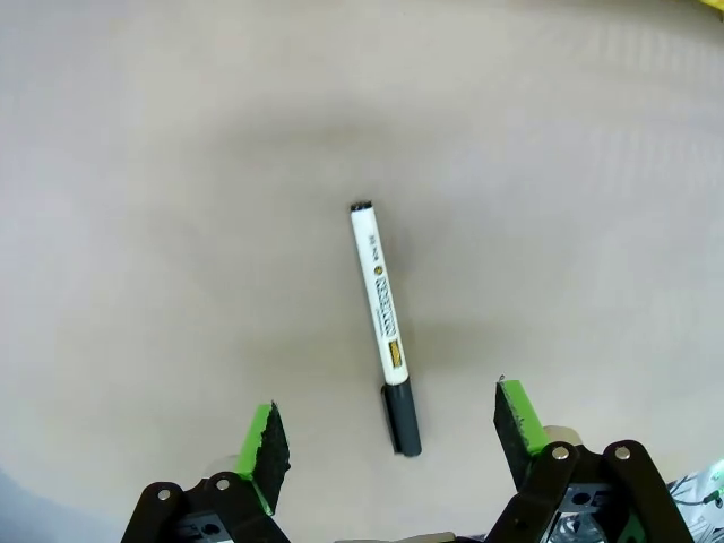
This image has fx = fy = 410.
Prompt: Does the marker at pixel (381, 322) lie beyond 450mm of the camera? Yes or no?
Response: No

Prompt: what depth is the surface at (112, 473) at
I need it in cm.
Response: Roughly 23.8cm

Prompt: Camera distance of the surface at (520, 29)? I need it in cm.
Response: Roughly 15.5cm

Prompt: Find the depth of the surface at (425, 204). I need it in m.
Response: Roughly 0.181m

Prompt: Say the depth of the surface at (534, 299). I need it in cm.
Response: Roughly 19.4cm

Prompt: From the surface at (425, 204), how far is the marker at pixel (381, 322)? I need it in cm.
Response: Roughly 5.9cm

